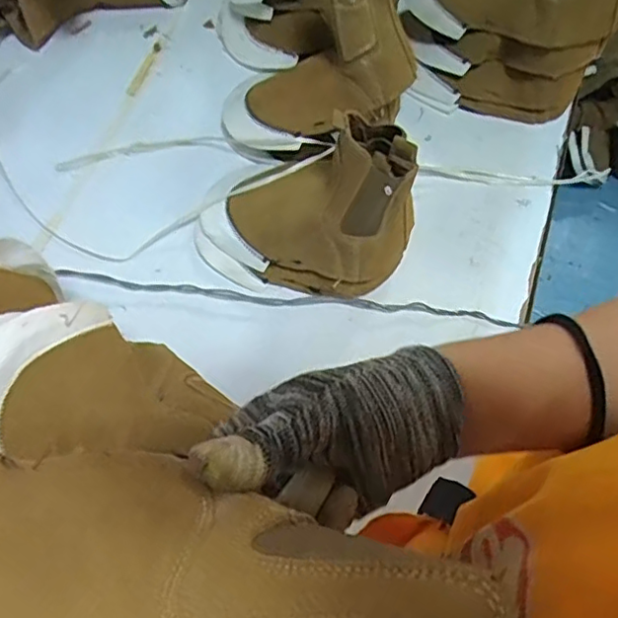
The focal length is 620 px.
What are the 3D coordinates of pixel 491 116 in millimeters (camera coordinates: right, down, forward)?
(245, -258, 835)

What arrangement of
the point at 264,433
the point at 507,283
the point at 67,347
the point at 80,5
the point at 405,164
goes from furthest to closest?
the point at 80,5
the point at 507,283
the point at 405,164
the point at 67,347
the point at 264,433

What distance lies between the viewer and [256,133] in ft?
2.545

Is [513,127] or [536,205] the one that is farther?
[513,127]

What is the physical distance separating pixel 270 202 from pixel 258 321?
0.447 feet

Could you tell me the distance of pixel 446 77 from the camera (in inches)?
32.87

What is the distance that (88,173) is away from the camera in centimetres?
82.6

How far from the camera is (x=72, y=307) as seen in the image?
50.6cm

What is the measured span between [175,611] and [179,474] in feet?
0.199

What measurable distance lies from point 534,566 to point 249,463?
12.7 centimetres

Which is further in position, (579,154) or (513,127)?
(579,154)

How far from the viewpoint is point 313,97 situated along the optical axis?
737 millimetres

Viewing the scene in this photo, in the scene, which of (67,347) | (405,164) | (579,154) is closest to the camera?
(67,347)

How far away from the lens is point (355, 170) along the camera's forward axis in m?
0.618

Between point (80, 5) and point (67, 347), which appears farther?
point (80, 5)

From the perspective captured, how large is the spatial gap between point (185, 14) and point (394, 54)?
1.343ft

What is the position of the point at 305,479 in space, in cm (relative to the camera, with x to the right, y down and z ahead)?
(-0.1, 7.8, 28.4)

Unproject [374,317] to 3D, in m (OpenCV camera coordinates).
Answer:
(0.074, 0.010, 0.699)

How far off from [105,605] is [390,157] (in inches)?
20.21

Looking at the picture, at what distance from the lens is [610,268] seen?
5.294ft

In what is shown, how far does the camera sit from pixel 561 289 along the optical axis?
159.7cm

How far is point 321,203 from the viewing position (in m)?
0.673

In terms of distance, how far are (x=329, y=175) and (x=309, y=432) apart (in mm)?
504
